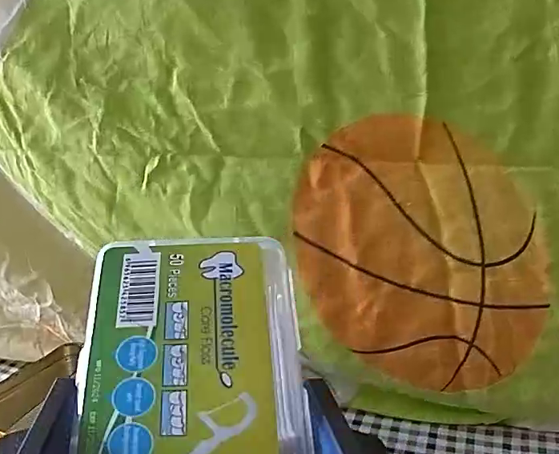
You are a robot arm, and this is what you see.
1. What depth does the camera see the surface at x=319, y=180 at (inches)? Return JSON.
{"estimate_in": 10.2}
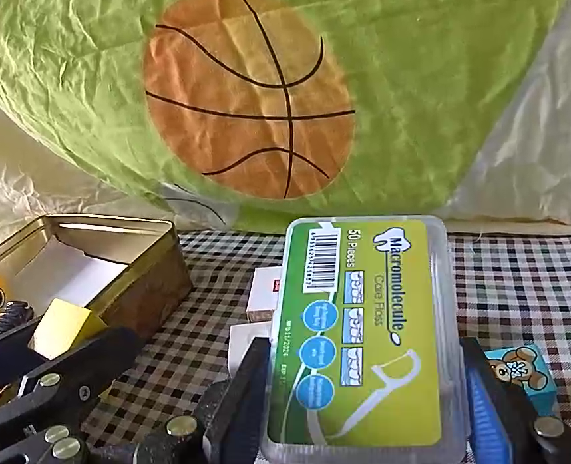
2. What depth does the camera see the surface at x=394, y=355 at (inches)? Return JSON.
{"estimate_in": 3.8}
